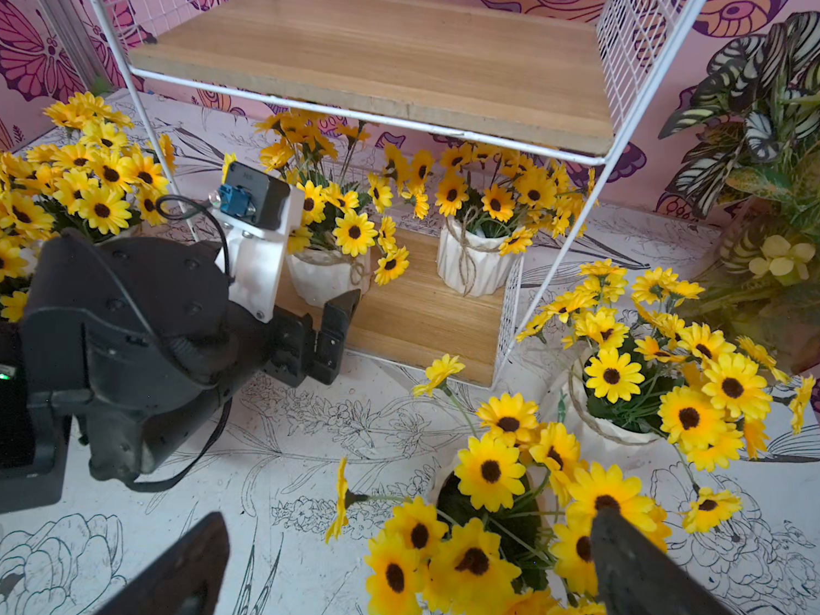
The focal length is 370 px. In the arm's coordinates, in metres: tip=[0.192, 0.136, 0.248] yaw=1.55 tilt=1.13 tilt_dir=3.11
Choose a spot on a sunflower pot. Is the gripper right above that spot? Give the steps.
Sunflower pot: pixel (471, 266)
Going straight down, the gripper lands at: (405, 575)
Error right in the picture ≈ 0.072 m
Error up in the picture ≈ 0.290 m
Picture right, in the arm's axes = (cos(yaw), sin(yaw)) = (cos(1.55), sin(1.55)) = (0.021, 1.000)
Picture up, in the arm's axes = (-sin(yaw), cos(yaw)) = (-1.000, 0.021)
Move = error right * picture right + error up * picture up = 0.072 * (0.021, 1.000) + 0.290 * (-1.000, 0.021) = (-0.288, 0.078) m
Goal = tip + move = (0.192, 0.136) + (-0.288, 0.078) = (-0.096, 0.214) m
Length of the move = sqrt((-0.288)^2 + 0.078^2) = 0.298 m
Lined up (within 0.02 m)? 0.298 >= 0.02, so no
